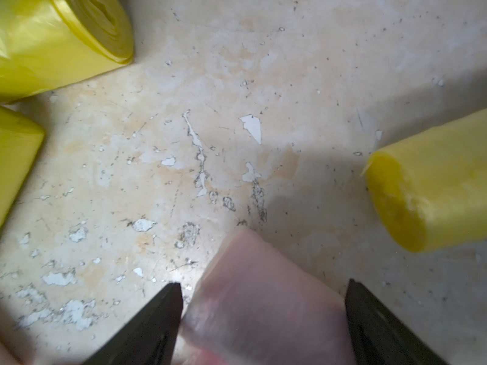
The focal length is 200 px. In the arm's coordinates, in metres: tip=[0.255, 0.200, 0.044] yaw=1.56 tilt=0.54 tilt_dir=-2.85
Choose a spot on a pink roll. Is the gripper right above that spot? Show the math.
Pink roll: pixel (266, 300)
Going straight down, the gripper lands at: (259, 294)
Error right in the picture ≈ 0.005 m
Error up in the picture ≈ 0.002 m
Picture right, in the arm's axes = (cos(yaw), sin(yaw)) = (cos(1.56), sin(1.56)) = (0.011, 1.000)
Picture up, in the arm's axes = (-sin(yaw), cos(yaw)) = (-1.000, 0.011)
Move = error right · picture right + error up · picture up = 0.005 · (0.011, 1.000) + 0.002 · (-1.000, 0.011) = (-0.002, 0.005) m
Target = tip + move = (0.255, 0.200) + (-0.002, 0.005) = (0.253, 0.205) m
Distance to move = √((-0.002)² + 0.005²) = 0.005 m
Lined up (within 0.02 m)? 0.005 < 0.02, so yes
